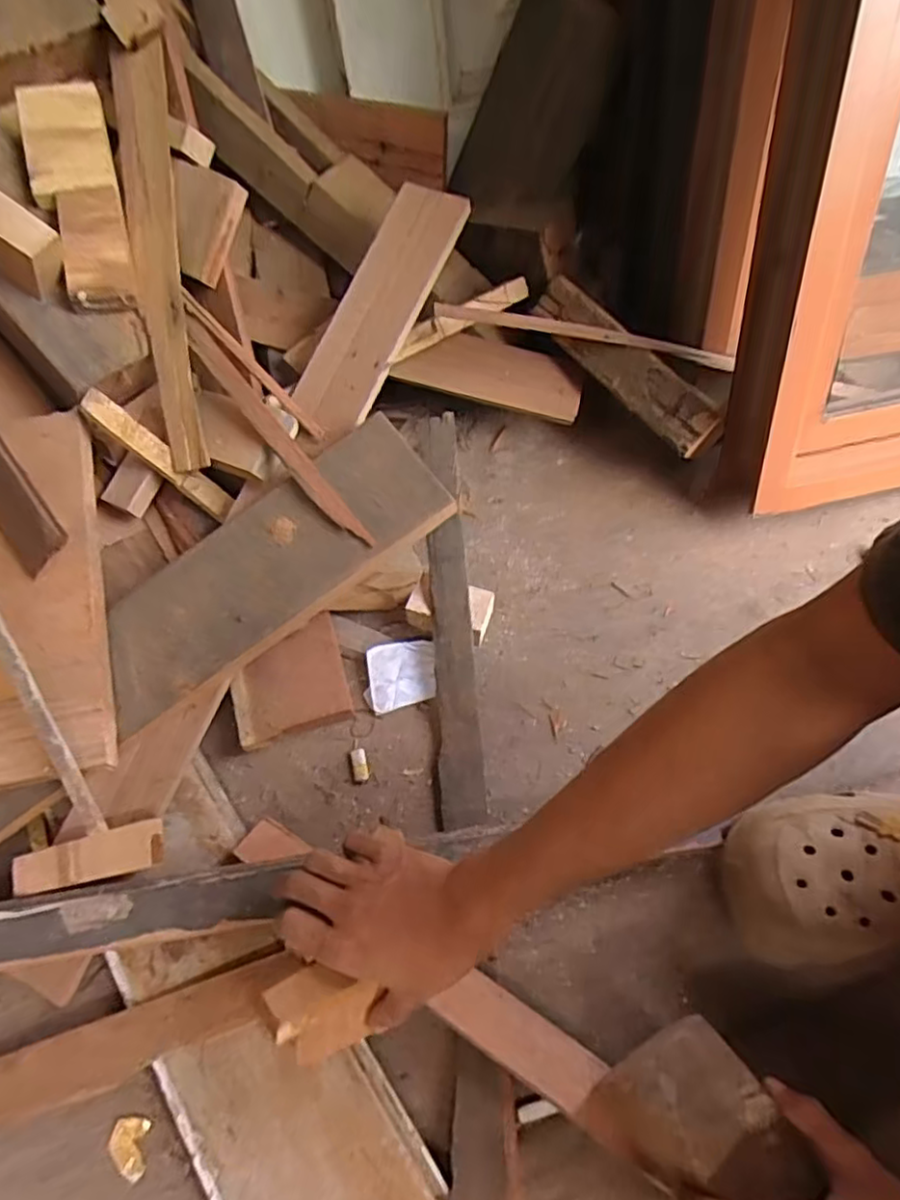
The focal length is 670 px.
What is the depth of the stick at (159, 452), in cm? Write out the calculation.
Opposite edges: (82, 398), (229, 511)
Real size ≈ 16.2 cm
Apparent size = √((229 - 82)² + (511 - 398)²) = 185 px
Depth = focal length · real size / apparent size = 670 · 16.2 / 185 = 58.7 cm
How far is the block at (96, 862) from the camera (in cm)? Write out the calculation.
Opposite edges: (11, 877), (161, 841)
Real size ≈ 11.6 cm
Apparent size = √((161 - 11)² + (877 - 841)²) = 154 px
Depth = focal length · real size / apparent size = 670 · 11.6 / 154 = 50.5 cm
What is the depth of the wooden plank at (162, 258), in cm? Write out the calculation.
Opposite edges: (135, 49), (182, 472)
Real size ≈ 37.5 cm
Apparent size = √((182 - 135)² + (472 - 49)²) = 426 px
Depth = focal length · real size / apparent size = 670 · 37.5 / 426 = 59.0 cm
